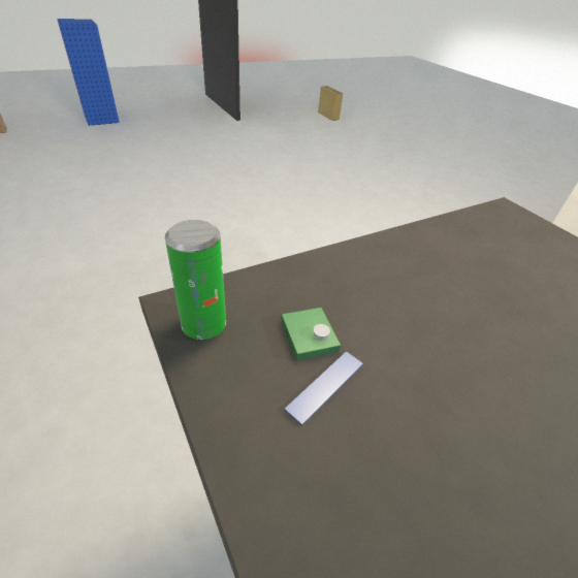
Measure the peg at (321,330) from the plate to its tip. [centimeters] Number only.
0.8
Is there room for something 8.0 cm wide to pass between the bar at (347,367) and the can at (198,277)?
Yes
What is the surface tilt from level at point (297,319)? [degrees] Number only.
0
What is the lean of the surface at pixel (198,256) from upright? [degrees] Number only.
0
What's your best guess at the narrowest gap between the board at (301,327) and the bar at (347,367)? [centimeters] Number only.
0.7
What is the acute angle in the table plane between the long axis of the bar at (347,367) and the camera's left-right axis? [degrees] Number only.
47
